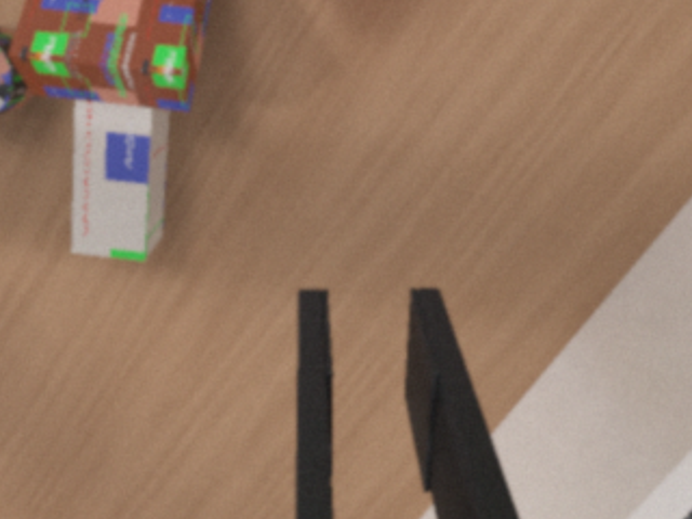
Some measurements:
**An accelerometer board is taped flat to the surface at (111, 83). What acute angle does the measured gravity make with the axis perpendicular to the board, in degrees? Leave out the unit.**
53

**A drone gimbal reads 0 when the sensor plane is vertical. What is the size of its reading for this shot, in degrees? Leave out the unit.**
70

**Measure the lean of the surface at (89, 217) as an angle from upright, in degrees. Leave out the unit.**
90

